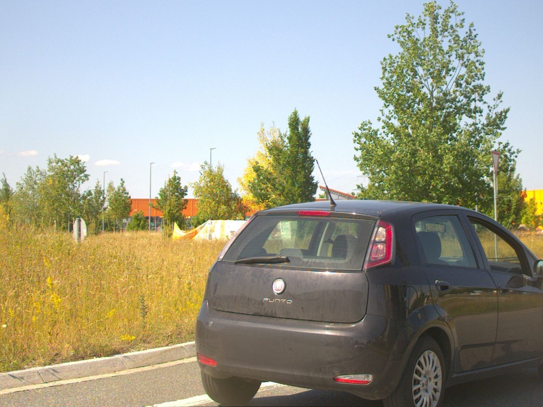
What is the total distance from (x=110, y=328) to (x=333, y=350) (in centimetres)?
506

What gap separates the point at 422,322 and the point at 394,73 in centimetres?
4336

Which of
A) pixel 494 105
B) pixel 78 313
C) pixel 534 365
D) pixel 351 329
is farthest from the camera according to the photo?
pixel 494 105

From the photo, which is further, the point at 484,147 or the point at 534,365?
the point at 484,147

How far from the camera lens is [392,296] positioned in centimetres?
706

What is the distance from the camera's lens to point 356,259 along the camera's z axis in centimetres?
724

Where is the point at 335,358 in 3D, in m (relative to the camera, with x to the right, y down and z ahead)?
(0.37, 0.90, 6.85)

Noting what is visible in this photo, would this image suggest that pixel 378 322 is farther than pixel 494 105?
No

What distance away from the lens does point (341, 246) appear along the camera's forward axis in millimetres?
7166

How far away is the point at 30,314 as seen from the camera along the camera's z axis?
11196 millimetres

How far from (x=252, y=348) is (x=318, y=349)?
467 millimetres

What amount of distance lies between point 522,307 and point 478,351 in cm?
88

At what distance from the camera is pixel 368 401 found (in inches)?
271

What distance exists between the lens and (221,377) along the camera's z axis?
737cm

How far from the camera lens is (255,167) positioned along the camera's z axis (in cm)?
7434

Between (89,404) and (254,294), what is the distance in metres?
1.91

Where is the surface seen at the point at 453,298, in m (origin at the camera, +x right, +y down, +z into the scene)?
(1.22, 0.63, 7.80)

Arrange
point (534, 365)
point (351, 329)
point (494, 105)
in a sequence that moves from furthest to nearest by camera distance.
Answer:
point (494, 105)
point (534, 365)
point (351, 329)

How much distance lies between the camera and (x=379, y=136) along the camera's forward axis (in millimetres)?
49677

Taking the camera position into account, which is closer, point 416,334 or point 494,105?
point 416,334

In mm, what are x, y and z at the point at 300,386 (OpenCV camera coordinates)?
(174, 1092, 6977)

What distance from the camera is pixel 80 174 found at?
71.7 m

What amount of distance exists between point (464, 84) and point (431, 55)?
241cm
